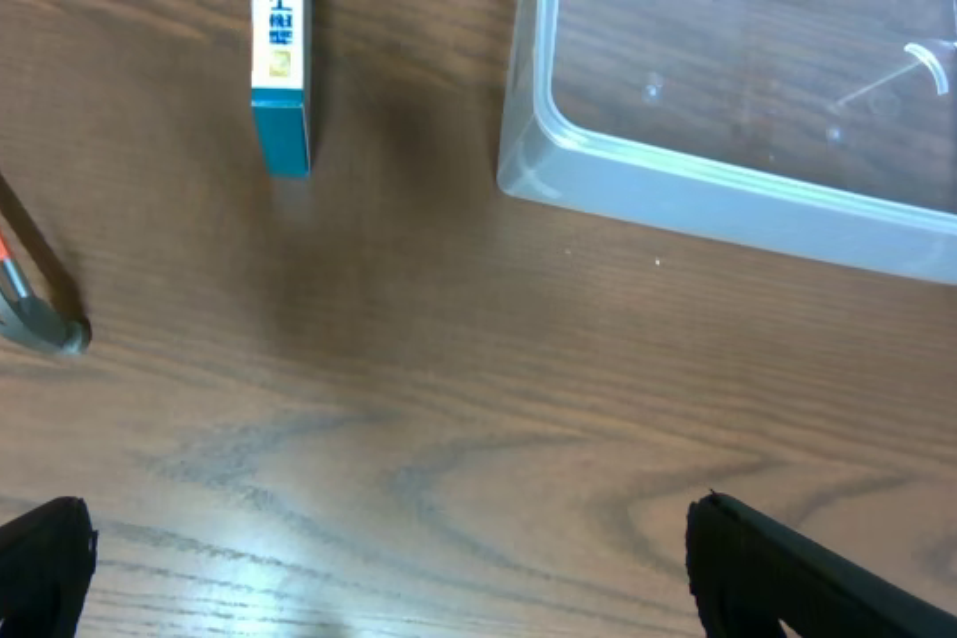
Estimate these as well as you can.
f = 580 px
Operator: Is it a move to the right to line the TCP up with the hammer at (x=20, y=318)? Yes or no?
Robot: no
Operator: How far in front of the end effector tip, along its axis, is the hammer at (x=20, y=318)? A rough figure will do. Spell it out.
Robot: fourteen centimetres
